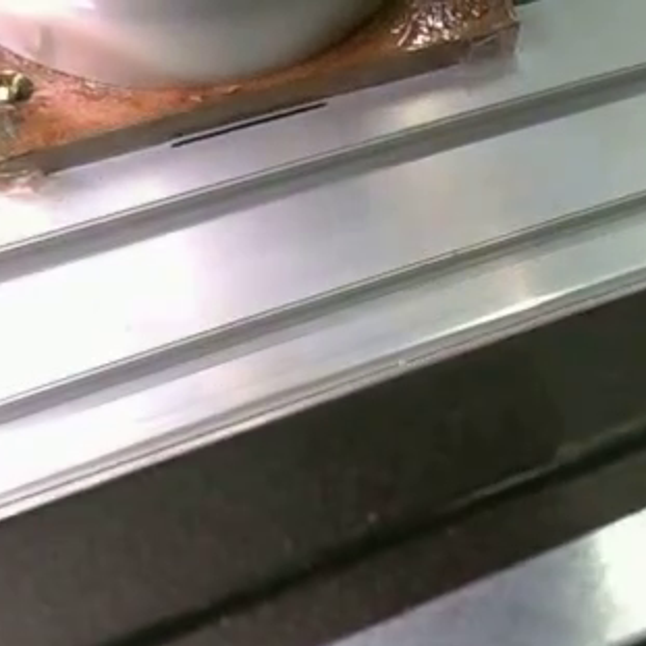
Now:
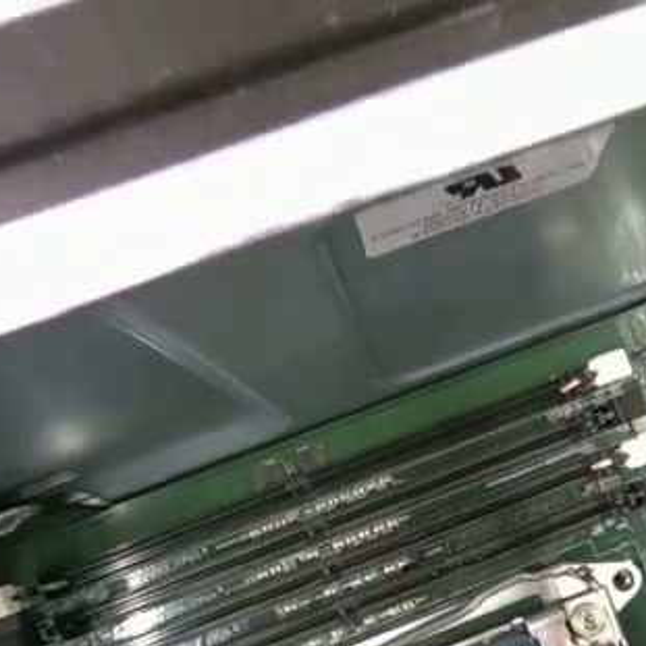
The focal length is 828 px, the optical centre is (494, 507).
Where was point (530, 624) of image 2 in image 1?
out of view
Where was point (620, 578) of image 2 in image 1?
out of view
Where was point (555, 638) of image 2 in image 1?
out of view
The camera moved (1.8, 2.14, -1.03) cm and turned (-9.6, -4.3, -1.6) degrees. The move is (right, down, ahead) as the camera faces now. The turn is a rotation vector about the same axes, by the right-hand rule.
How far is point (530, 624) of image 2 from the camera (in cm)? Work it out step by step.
Match in image 1: out of view, so can't triangulate
Estimated depth ~ 19.9 cm
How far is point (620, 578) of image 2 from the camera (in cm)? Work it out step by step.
Match in image 1: out of view, so can't triangulate
Estimated depth ~ 20.7 cm
